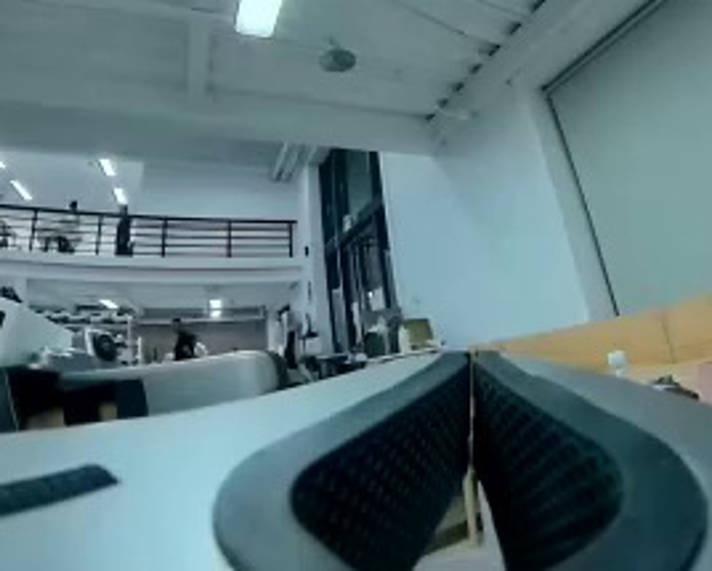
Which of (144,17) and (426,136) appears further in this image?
(426,136)

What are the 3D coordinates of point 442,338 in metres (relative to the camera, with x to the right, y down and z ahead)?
(0.729, 0.478, 3.537)

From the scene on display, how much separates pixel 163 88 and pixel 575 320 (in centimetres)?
305.7

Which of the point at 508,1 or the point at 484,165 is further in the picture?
the point at 484,165

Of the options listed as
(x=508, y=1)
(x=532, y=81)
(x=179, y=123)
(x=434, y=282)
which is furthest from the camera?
(x=434, y=282)

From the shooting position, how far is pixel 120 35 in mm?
2046

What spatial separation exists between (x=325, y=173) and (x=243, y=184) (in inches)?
47.74

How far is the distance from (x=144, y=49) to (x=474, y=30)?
211.6 centimetres

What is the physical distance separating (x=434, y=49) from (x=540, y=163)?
42.00 inches

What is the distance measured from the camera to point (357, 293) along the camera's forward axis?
5.460 m

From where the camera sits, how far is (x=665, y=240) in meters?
1.696

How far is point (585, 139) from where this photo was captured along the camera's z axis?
2069mm

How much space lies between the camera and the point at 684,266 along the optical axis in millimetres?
1618

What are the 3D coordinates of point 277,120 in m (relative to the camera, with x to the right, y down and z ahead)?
(-0.623, -1.171, 2.847)

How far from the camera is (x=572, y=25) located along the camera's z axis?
1.726m

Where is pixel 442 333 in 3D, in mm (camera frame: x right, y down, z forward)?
(729, 431, 3530)

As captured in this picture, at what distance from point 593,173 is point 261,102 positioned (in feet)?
7.810

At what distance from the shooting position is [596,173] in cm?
205.0

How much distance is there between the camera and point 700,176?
143.4cm

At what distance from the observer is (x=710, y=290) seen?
150.4cm

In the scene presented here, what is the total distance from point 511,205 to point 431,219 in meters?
1.090

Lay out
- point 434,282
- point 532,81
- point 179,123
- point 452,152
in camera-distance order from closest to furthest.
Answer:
1. point 532,81
2. point 179,123
3. point 452,152
4. point 434,282

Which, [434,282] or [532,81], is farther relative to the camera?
[434,282]
